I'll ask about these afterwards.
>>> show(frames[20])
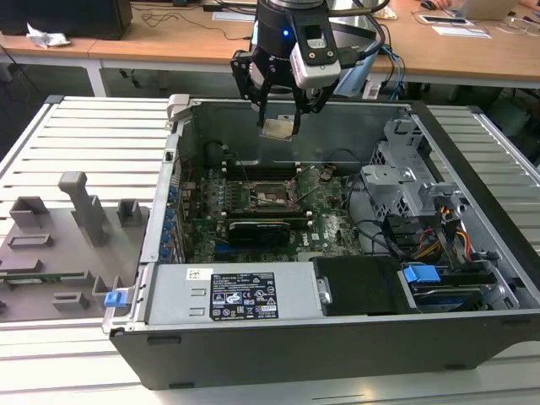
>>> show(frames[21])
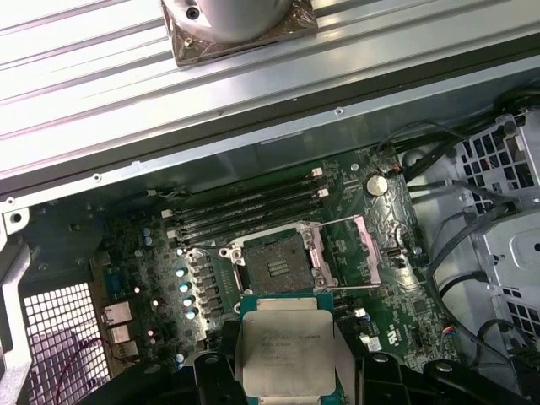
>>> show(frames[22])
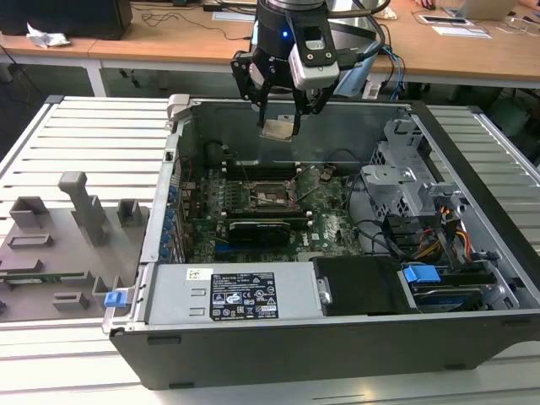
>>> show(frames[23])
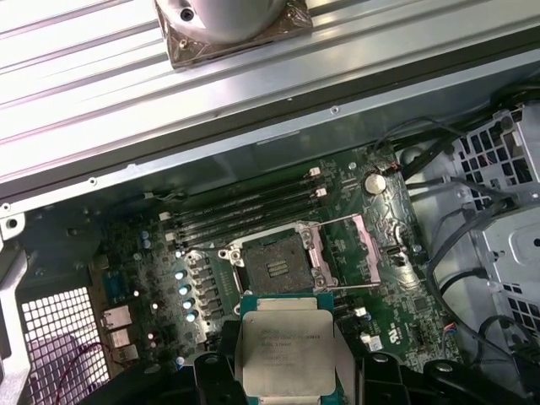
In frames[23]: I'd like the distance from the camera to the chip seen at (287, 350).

about 6.0 inches

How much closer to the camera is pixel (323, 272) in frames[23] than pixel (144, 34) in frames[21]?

2.2 inches

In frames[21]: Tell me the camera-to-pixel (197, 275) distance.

about 12.7 inches

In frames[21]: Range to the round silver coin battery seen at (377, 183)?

about 12.7 inches

